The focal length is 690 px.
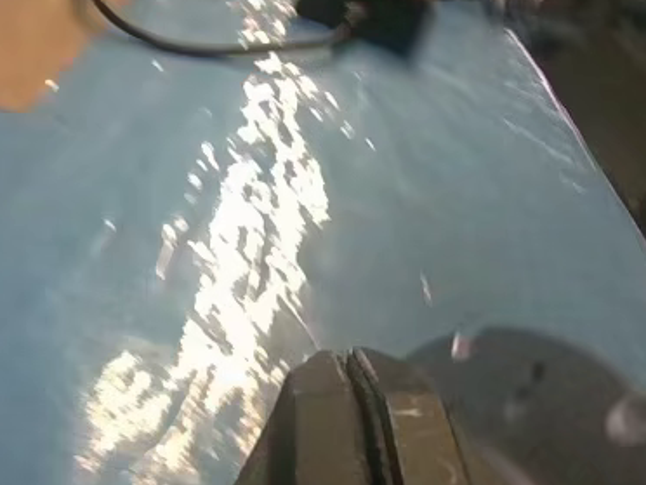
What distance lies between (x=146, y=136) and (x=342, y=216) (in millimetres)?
97

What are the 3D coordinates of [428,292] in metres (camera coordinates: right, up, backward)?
(0.042, -0.021, -0.282)

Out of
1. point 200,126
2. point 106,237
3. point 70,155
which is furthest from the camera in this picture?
point 200,126

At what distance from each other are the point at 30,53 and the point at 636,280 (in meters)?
0.325

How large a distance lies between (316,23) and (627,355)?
1.082ft

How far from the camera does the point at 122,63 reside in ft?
1.205

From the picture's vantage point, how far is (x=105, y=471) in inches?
6.77

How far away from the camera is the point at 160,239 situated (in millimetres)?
260

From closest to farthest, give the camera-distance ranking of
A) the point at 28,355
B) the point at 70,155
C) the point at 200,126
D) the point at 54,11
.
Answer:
the point at 28,355 → the point at 70,155 → the point at 200,126 → the point at 54,11

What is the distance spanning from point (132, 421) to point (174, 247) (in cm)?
8.6

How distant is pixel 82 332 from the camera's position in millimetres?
208

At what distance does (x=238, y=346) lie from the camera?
0.228 meters

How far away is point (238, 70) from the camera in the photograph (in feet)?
1.320

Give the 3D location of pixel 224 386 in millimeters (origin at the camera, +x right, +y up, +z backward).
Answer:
(-31, -46, -211)

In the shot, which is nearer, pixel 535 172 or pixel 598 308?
pixel 598 308

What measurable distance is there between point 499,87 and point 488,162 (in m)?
0.131

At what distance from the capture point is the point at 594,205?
0.401 m

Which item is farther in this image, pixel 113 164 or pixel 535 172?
pixel 535 172

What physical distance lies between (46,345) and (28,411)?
0.026 meters

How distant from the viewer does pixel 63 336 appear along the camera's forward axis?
0.670 ft

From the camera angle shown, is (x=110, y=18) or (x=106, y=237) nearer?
(x=106, y=237)

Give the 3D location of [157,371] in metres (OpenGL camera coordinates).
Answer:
(-0.051, -0.040, -0.206)

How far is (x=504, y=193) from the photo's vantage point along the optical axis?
37.8 centimetres
